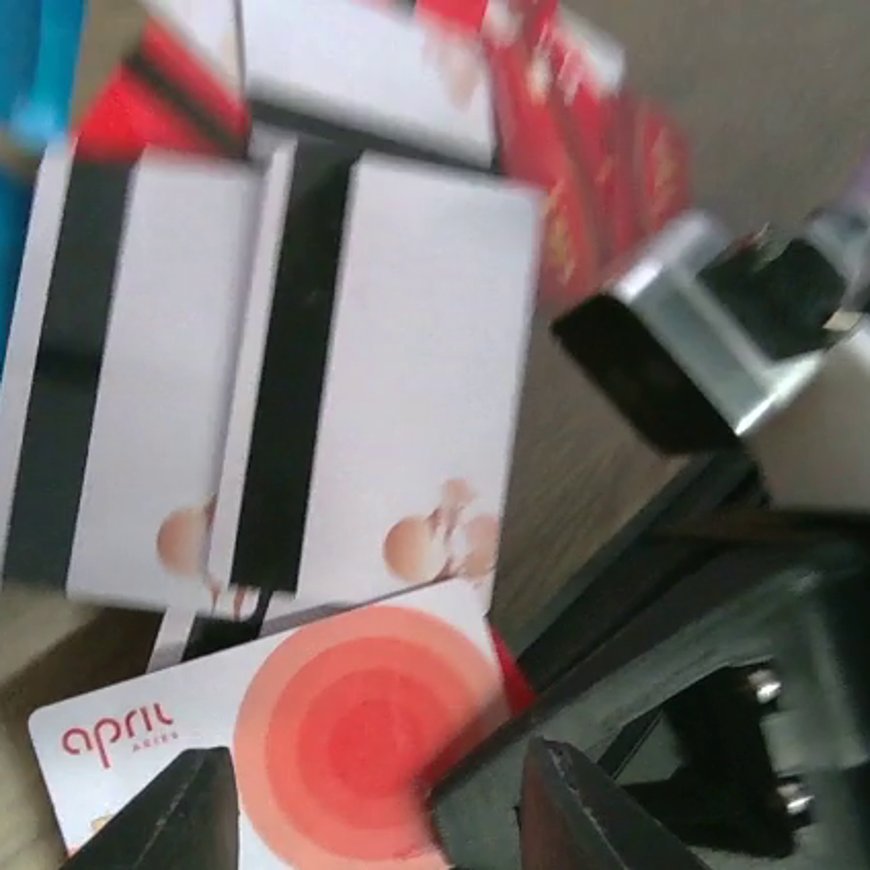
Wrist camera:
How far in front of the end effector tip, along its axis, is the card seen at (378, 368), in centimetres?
8.0 centimetres
